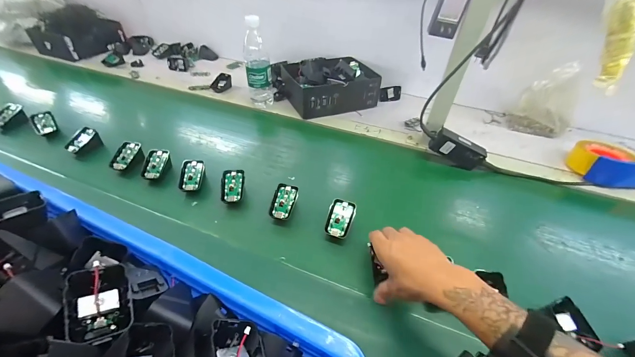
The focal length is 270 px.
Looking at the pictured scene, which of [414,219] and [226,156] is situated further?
[414,219]

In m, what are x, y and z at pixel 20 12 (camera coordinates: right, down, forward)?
(-1.123, -0.627, 1.018)

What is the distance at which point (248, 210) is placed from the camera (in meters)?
0.531

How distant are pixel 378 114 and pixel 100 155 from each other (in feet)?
2.350

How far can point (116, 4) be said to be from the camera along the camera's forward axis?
1113 mm

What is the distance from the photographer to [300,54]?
1.103m

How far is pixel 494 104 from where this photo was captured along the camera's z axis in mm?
786

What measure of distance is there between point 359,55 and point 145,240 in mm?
986

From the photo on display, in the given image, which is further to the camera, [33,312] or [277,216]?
[277,216]

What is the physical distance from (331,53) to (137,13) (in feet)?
2.605

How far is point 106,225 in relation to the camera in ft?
1.014

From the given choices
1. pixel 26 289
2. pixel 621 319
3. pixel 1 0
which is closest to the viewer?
pixel 26 289

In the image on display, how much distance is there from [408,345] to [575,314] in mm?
239

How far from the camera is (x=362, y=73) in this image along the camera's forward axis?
2.741 feet

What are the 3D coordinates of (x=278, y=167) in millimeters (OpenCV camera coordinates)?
(-89, -24, 610)

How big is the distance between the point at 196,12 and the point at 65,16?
456mm

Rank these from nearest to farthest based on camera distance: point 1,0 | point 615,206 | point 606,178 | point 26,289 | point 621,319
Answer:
point 26,289 → point 621,319 → point 615,206 → point 606,178 → point 1,0

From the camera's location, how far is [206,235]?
47.3 centimetres

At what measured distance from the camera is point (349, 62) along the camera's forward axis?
84.7 cm

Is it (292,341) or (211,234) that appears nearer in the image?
(292,341)

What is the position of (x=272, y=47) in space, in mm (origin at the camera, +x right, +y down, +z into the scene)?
(-184, -538, 1101)

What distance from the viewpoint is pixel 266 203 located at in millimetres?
540

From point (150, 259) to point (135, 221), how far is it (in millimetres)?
188
